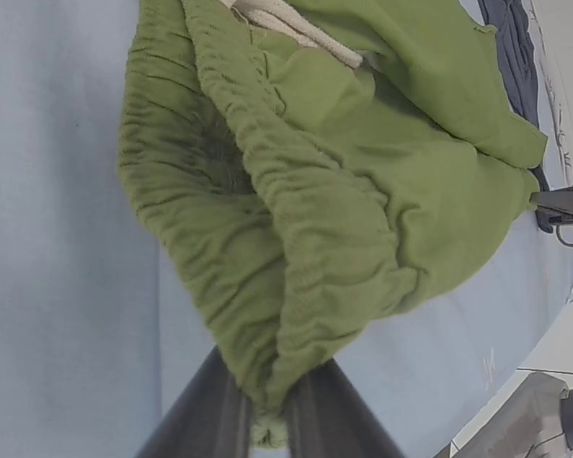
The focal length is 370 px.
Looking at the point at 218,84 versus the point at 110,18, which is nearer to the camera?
the point at 218,84

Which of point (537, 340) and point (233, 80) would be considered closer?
point (233, 80)

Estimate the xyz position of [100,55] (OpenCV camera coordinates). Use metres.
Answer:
(-0.068, -0.061, 0.116)

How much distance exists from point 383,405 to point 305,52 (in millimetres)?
207

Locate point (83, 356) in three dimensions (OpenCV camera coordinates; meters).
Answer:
(-0.065, 0.044, 0.112)

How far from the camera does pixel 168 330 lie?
13.3 centimetres

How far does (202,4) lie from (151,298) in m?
0.102

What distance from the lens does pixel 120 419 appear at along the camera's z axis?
119mm

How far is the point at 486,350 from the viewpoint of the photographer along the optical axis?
1.150 feet

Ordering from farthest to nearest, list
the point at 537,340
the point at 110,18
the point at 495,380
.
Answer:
the point at 537,340 → the point at 495,380 → the point at 110,18

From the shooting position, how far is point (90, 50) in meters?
0.113

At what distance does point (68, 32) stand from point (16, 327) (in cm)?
10.1

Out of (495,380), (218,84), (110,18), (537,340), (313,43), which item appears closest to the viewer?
(218,84)

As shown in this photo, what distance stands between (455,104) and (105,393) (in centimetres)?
22.7

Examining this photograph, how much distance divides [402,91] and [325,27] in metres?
0.065

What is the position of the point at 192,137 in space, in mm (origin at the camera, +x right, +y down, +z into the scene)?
(-28, -27, 107)

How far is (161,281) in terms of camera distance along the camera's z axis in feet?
0.435

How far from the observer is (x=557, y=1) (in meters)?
0.805

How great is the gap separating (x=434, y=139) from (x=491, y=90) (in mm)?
62

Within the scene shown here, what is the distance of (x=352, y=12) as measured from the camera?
156 millimetres

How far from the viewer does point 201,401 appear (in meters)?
0.074

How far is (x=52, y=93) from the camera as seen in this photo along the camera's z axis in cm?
10.5

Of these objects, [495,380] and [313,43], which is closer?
[313,43]
